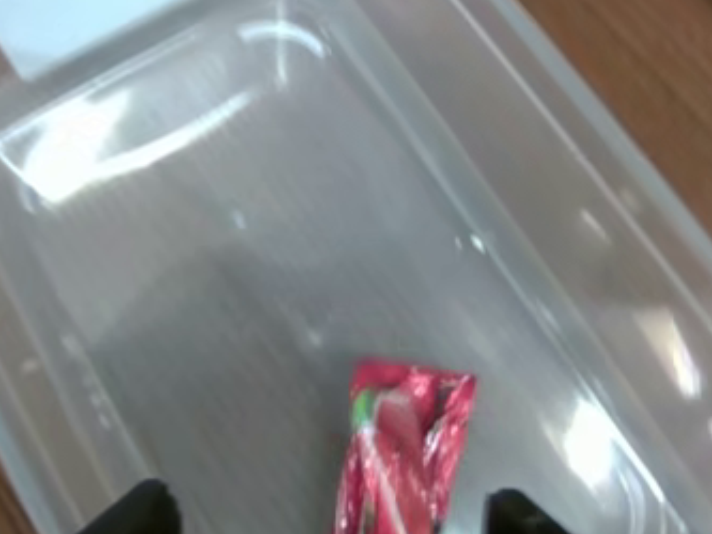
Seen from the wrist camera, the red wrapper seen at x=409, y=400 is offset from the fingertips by 1.1 inches right.
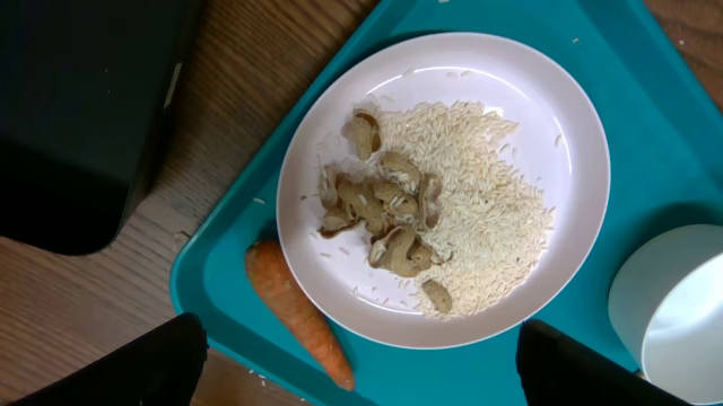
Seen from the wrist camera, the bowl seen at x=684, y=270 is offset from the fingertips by 7.0 inches right.
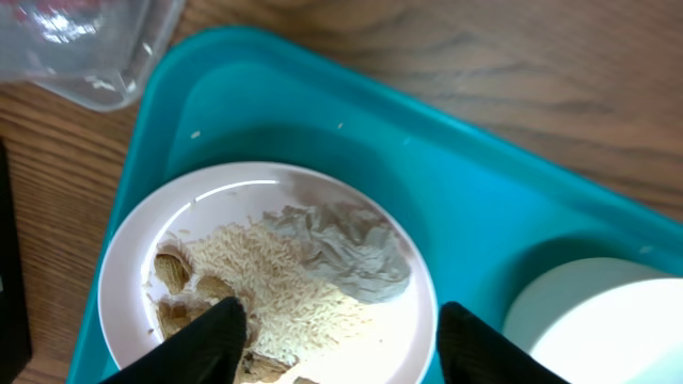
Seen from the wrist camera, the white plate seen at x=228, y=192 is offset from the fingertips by 2.4 inches left.
